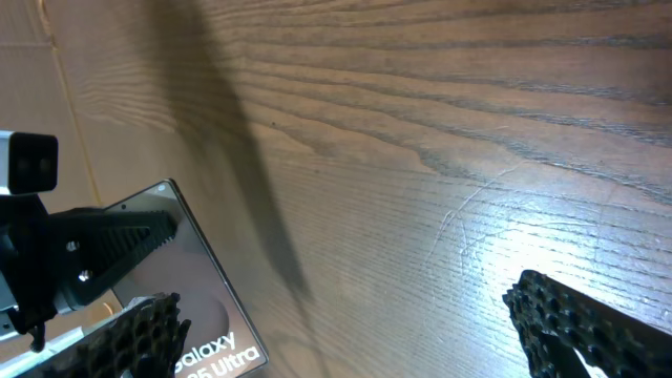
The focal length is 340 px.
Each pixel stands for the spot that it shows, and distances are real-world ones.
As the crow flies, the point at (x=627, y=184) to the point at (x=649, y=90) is 3.4 cm.
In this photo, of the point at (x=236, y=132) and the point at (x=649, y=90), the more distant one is the point at (x=236, y=132).
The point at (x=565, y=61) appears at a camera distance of 12.8 cm.
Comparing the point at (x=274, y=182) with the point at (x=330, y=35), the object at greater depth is the point at (x=274, y=182).
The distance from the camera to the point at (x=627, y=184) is 12.6 cm.
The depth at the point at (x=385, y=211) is 20.8 cm.
